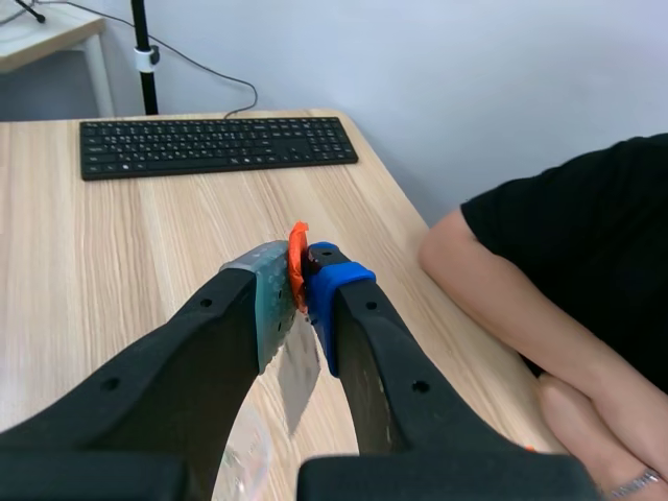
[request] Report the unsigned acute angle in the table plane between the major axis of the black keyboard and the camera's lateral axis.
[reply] 20°
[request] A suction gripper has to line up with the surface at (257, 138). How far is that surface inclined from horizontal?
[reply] 4°
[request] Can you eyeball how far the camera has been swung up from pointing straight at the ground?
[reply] 41°
